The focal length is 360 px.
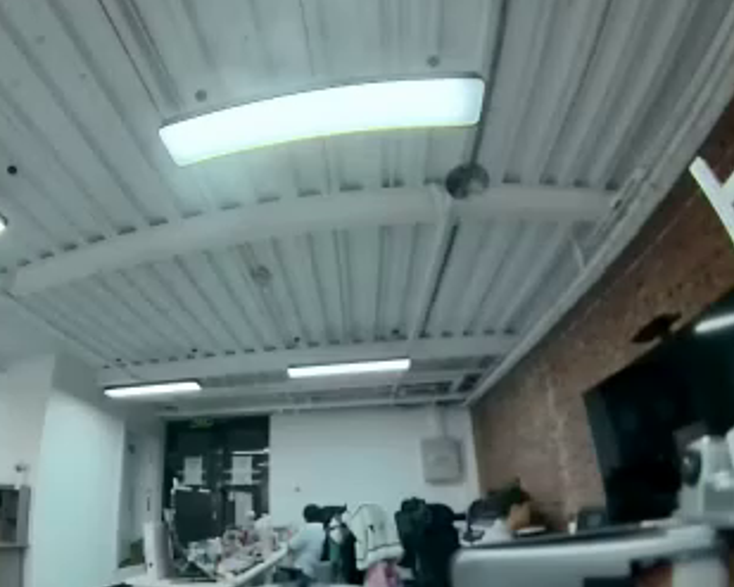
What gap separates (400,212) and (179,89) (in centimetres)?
124.1

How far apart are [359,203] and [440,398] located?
10.764 feet

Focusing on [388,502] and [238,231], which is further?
[388,502]

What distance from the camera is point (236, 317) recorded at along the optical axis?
309.0cm

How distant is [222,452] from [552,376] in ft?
12.88

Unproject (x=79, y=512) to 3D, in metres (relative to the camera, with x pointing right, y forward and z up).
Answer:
(-3.028, 2.523, -2.150)

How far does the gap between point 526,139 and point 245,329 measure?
103.95 inches

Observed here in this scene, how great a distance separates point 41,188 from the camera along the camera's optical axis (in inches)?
63.06

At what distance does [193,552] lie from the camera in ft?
5.32

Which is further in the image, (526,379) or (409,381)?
(409,381)

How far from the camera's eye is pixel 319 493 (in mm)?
3946

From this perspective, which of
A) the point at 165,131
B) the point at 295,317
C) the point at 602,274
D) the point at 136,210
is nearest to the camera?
the point at 165,131

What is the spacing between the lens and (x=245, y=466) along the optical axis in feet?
13.21

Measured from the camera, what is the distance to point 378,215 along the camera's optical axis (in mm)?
2072

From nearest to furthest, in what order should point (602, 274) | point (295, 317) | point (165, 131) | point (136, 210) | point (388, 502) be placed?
point (165, 131) < point (136, 210) < point (602, 274) < point (295, 317) < point (388, 502)

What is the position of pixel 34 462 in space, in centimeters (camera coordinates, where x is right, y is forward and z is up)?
(-317.4, 225.5, -141.1)

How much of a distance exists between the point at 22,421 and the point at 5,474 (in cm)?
58.6

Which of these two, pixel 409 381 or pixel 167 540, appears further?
pixel 409 381

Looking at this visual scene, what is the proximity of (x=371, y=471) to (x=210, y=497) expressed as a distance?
2.48 m

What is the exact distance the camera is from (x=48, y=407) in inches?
103.00

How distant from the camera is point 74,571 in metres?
2.12

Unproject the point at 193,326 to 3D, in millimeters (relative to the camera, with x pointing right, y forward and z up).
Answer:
(-1594, 3109, -247)

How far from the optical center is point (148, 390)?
3.14 meters
